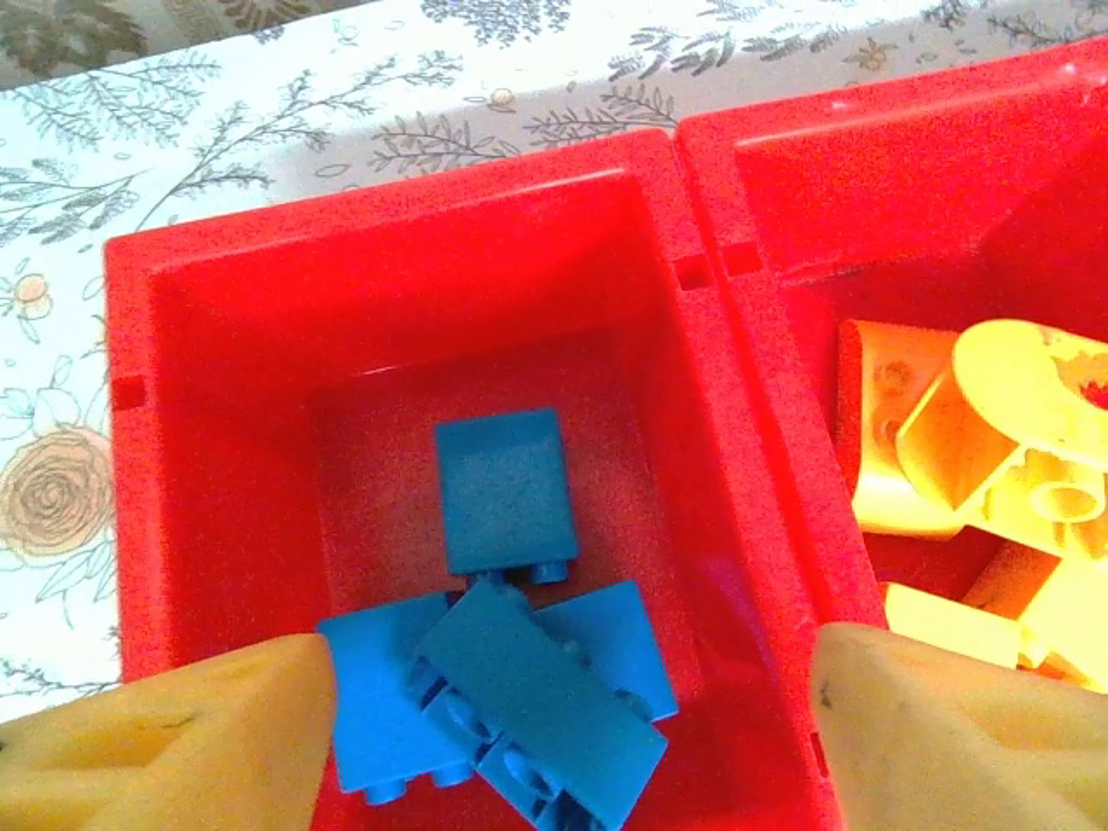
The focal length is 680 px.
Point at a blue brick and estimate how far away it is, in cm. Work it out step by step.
Location: (386, 743)
Edge pixels: (379, 606), (407, 779)
Span in the image = √((407 - 379)² + (779 - 606)²) = 175 px
Real span ≈ 3.9 cm
Distance from the camera = focal length · real span / span in the image = 680 · 3.9 / 175 = 15.2 cm
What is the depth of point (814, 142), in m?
0.142
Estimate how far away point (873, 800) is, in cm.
7.7
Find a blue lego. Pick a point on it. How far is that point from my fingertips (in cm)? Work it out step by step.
Where the fingertips would meet: at (572, 663), depth ≈ 9.4 cm
Blue lego: at (502, 463), depth ≈ 16.8 cm
Ahead = object depth - fingertip depth = 16.8 - 9.4 = 7.4 cm
Right of the fingertips ≈ -1.6 cm
Down from the fingertips ≈ -2.3 cm
Distance = √(ahead² + right² + down²) = √(7.4² + (-1.6)² + (-2.3)²) = 7.9 cm
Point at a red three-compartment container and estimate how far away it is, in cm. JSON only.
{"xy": [648, 284], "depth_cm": 15.0}
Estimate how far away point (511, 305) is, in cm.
18.2
